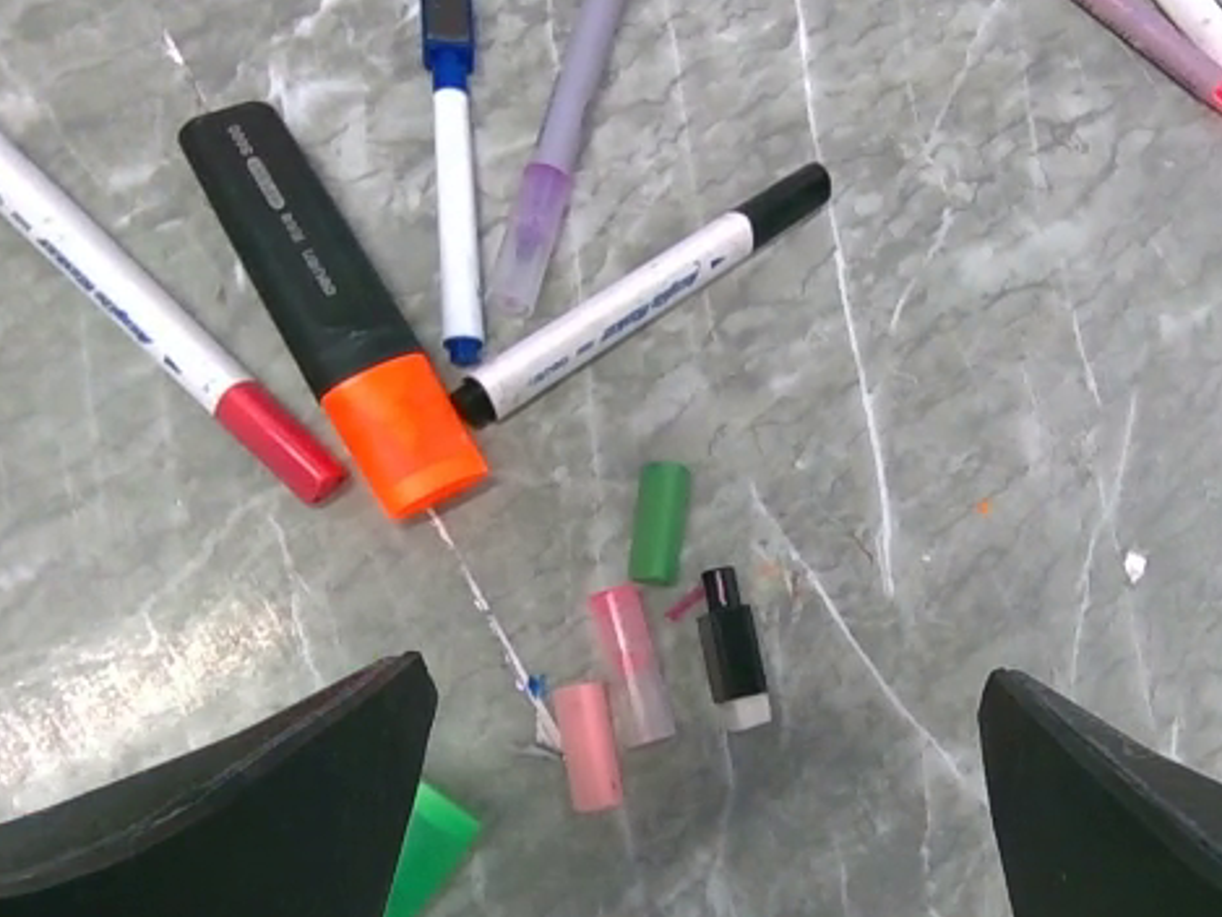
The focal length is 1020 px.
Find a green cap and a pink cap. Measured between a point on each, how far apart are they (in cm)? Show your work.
Green cap: at (663, 483), depth ≈ 25.8 cm
Pink cap: at (582, 704), depth ≈ 24.4 cm
Difference across the image ≈ 5.7 cm
Depth difference = 25.8 - 24.4 = 1.4 cm
Total distance = √(difference across the image² + depth difference²) = √(5.7² + 1.4²) = 5.9 cm
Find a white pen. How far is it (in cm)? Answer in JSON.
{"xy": [1220, 37], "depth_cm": 33.8}
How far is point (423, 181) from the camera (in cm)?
26.2
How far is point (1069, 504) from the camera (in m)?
0.303
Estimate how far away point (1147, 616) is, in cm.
30.5
